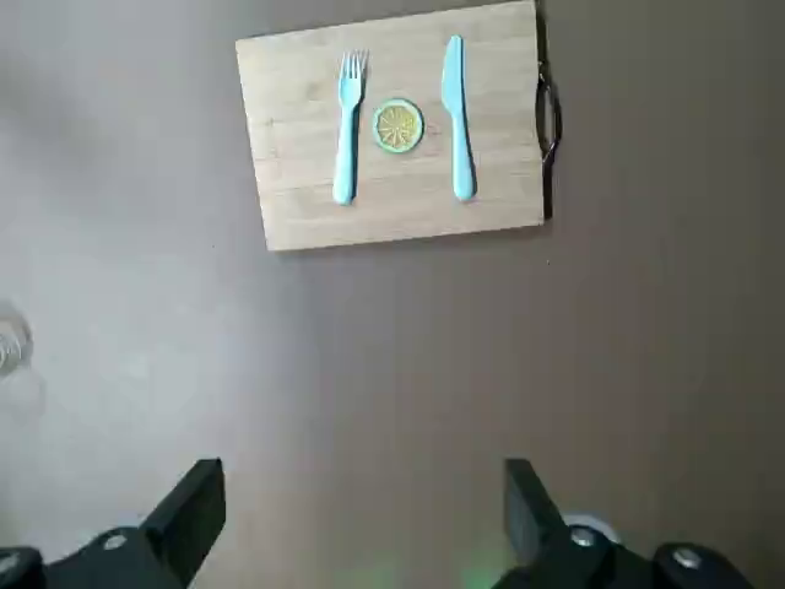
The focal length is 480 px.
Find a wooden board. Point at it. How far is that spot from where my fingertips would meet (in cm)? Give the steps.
Where the fingertips would meet: at (368, 463), depth ≈ 15.6 cm
Wooden board: at (405, 199), depth ≈ 55.8 cm
Ahead = object depth − fingertip depth = 55.8 − 15.6 = 40.2 cm
Right of the fingertips ≈ 2.2 cm
Down from the fingertips ≈ -16.9 cm
Total distance = √(ahead² + right² + down²) = √(40.2² + 2.2² + (-16.9)²) = 43.7 cm
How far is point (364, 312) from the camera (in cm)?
60.3
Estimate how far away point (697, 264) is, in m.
0.557
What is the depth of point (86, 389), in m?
0.660
